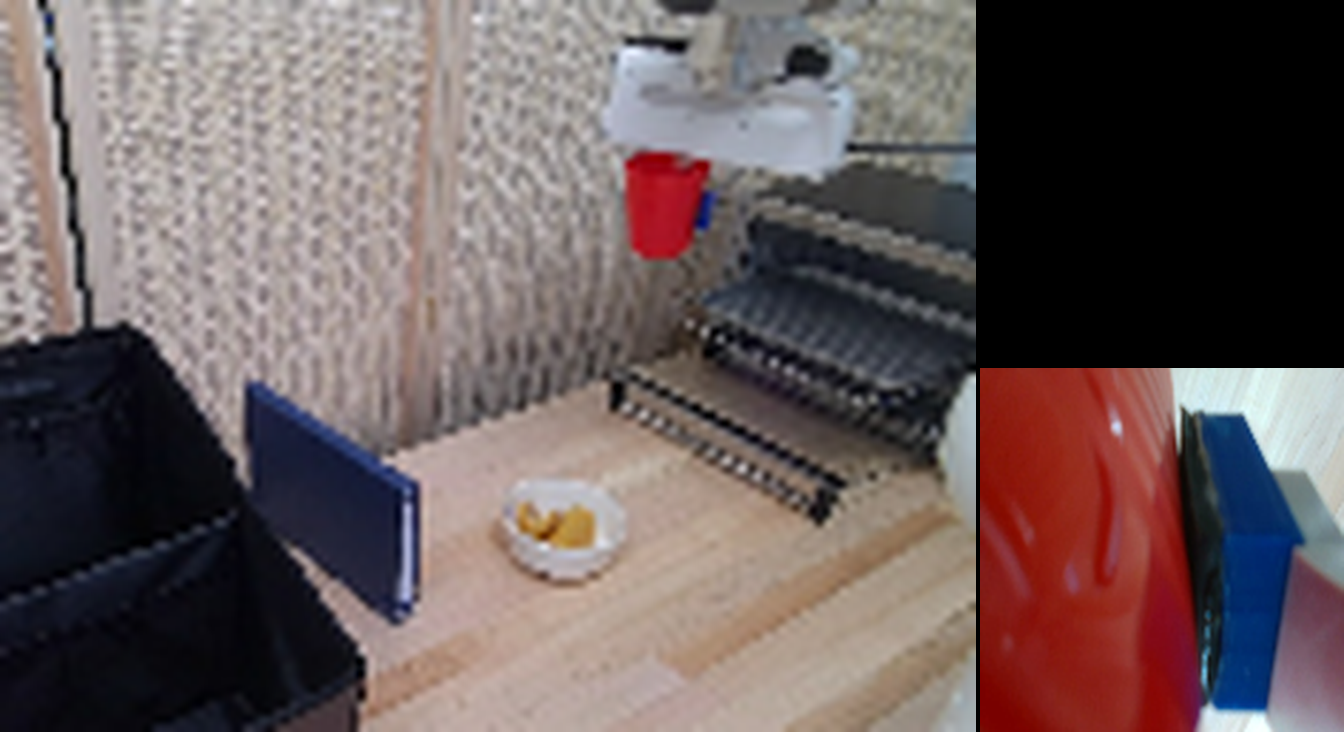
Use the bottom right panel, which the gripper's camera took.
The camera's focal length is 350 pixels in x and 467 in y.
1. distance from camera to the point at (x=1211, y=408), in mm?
Close to 328 millimetres.
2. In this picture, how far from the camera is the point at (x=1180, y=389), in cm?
Close to 32.0 centimetres.
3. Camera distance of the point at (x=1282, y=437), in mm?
Depth: 337 millimetres.
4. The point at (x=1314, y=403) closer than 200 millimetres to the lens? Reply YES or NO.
NO.
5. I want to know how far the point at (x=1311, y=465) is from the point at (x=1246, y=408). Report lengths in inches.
3.2 inches
